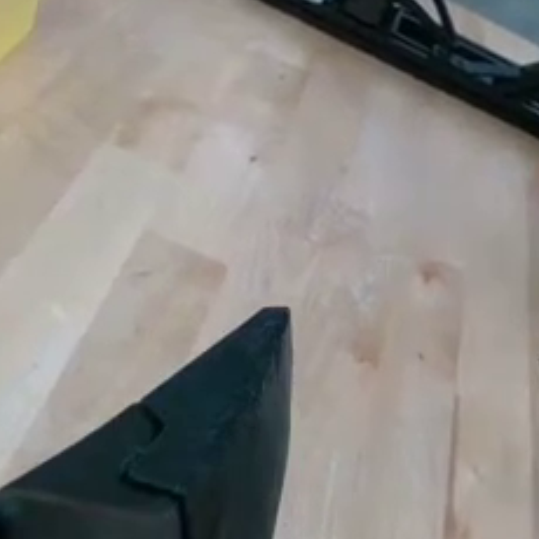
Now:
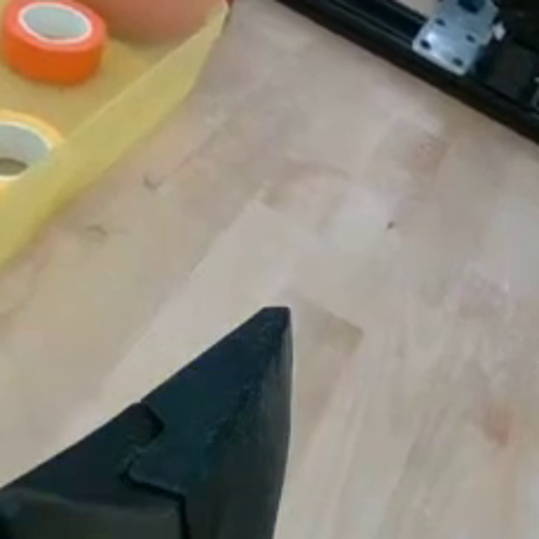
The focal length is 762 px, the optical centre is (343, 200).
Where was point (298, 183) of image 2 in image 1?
[152, 123]
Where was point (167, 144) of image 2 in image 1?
[5, 89]
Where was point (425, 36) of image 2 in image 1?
out of view
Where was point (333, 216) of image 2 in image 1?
[192, 154]
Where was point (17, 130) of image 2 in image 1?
out of view
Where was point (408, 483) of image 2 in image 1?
hidden
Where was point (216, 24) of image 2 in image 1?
out of view
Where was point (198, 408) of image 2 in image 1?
on the gripper
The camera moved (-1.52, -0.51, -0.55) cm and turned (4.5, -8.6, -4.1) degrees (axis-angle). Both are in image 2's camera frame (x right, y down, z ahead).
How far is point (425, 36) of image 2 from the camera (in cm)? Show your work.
Match in image 1: out of view, so can't triangulate
Depth by eye ~ 64.9 cm
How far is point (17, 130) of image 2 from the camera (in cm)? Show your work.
Match in image 1: out of view, so can't triangulate
Depth by eye ~ 38.9 cm
